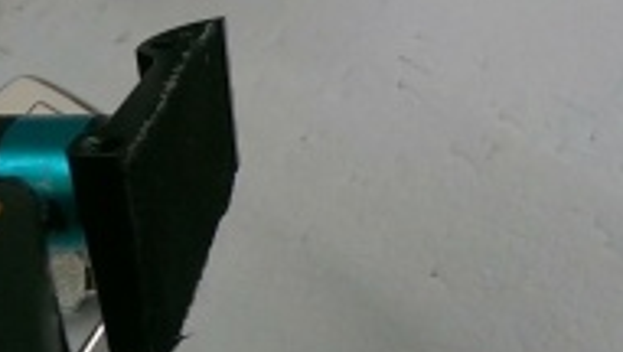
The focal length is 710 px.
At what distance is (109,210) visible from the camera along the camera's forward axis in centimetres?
7.9

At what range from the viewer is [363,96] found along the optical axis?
8.85 inches

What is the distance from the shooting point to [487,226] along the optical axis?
0.643 feet

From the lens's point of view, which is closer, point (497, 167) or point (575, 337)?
point (575, 337)

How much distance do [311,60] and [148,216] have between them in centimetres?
16.0

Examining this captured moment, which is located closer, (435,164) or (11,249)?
(11,249)

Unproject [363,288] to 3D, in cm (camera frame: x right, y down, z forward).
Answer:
(1.4, 3.0, 19.3)

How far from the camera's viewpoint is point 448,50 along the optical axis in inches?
9.01

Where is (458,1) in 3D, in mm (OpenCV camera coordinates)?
(51, -61, 239)

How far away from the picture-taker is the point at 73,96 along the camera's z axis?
23.2cm

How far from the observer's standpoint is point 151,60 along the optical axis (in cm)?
9.9

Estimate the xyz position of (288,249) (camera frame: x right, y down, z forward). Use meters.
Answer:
(-0.006, 0.020, 0.202)

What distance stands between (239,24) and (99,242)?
178 millimetres

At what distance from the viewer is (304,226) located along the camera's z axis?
0.205m

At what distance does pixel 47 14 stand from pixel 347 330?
16.3cm

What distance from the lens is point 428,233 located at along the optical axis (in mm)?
198

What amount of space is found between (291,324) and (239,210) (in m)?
0.038

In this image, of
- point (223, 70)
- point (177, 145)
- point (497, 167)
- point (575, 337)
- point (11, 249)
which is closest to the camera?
point (11, 249)

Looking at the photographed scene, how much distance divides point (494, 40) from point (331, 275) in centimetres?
9.6

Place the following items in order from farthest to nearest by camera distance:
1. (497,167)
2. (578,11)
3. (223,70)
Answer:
1. (578,11)
2. (497,167)
3. (223,70)

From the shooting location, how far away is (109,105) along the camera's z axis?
0.238 metres

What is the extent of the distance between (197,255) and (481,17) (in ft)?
0.547

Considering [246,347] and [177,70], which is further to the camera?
[246,347]
